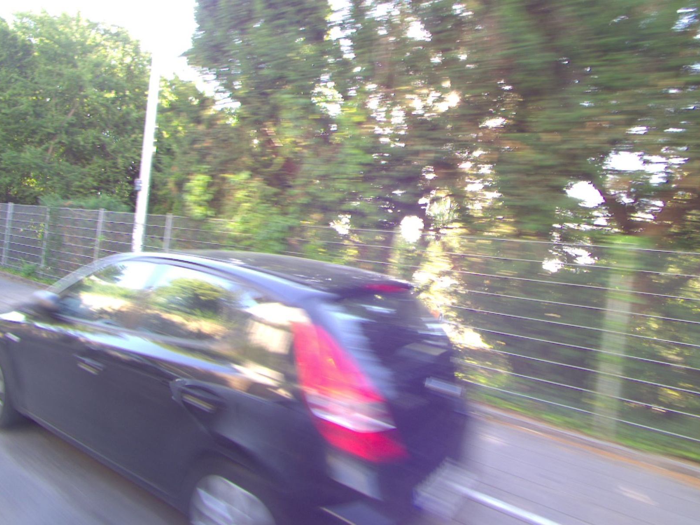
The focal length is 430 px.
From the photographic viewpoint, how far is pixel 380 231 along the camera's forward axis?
5705 millimetres

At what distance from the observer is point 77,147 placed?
14.3m

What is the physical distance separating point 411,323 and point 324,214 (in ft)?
12.3

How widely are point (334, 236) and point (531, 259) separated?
2.68 meters

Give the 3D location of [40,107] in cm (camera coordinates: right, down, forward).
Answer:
(-1012, -489, 1502)

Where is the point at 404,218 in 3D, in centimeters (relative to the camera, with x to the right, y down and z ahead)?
(82, -63, 641)

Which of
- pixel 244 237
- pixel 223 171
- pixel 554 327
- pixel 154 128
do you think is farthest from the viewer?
pixel 154 128

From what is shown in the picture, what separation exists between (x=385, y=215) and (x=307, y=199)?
1.40 meters

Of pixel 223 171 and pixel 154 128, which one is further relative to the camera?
pixel 154 128

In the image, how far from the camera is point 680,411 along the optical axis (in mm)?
7408

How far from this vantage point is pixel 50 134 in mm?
14115

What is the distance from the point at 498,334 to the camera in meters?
5.11

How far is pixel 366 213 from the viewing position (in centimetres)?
597

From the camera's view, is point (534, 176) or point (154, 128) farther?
point (154, 128)

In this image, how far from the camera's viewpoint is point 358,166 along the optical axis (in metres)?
5.78

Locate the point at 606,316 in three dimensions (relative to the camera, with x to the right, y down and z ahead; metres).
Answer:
(3.05, 0.61, 4.93)

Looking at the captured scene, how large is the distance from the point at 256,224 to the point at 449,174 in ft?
10.3

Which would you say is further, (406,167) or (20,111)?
(20,111)

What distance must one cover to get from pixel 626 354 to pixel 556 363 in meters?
0.76

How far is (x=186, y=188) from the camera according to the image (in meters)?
7.86

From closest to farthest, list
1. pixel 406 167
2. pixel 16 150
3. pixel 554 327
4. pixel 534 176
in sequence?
pixel 534 176 < pixel 554 327 < pixel 406 167 < pixel 16 150

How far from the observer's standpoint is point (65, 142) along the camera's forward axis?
1366 centimetres

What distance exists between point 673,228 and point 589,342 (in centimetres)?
162
